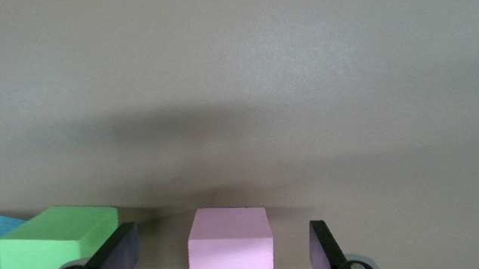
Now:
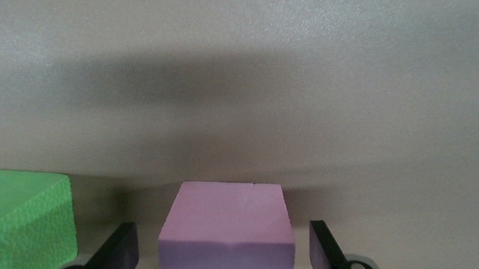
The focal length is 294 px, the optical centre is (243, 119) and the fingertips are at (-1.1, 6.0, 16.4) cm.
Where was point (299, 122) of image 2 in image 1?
[281, 158]
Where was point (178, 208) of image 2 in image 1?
[196, 224]
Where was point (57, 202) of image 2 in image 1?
[111, 228]
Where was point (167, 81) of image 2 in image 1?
[175, 128]
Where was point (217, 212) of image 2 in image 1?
[224, 226]
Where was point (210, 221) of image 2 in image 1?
[220, 230]
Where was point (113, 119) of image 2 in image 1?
[139, 161]
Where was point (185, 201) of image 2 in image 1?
[200, 220]
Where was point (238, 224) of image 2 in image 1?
[238, 232]
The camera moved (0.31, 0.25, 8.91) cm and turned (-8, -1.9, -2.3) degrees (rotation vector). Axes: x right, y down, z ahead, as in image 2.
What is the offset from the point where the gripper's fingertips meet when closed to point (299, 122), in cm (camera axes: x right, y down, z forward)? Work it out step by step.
In image 1: (281, 158)
Lens distortion: small
Corrected for the turn = (281, 158) rotated by (8, 1.9, 2.3) degrees = (290, 118)
Parallax in x = 290 - 299 = -9 px, too small to triangulate
Depth: about 17.2 cm
Right of the camera = (x - centre x) * depth / focal length = (299 - 243) * 17.2 / 294 = 3.3 cm
Down from the camera = (y - centre y) * depth / focal length = (122 - 119) * 17.2 / 294 = 0.2 cm
Offset = (right, down, depth) - fingertips = (3.3, 0.2, 17.2) - (-1.1, 6.0, 16.4) = (4.4, -5.8, 0.8) cm
If I closed now, would that point be between the fingertips? no
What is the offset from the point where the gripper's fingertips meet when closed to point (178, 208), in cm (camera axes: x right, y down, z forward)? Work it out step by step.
In image 1: (196, 224)
Lens distortion: small
Corrected for the turn = (196, 224) rotated by (8, 1.9, 2.3) degrees = (204, 178)
Parallax in y = 178 - 208 = -30 px
Pixels from centre = 178 - 119 = 59 px
Depth = (focal length * move down - pixels from centre * move ahead) / parallax = (294 * 0.25 - 59 * 8.91) / (-30) = (73.5 - 525.69) / (-30) = -452.19 / (-30) = 15.1 cm
Right of the camera = (x - centre x) * depth / focal length = (178 - 243) * 15.1 / 294 = -3.3 cm
Down from the camera = (y - centre y) * depth / focal length = (208 - 119) * 15.1 / 294 = 4.6 cm
Offset = (right, down, depth) - fingertips = (-3.3, 4.6, 15.1) - (-1.1, 6.0, 16.4) = (-2.2, -1.4, -1.3) cm
If I closed now, would that point be between the fingertips? maybe
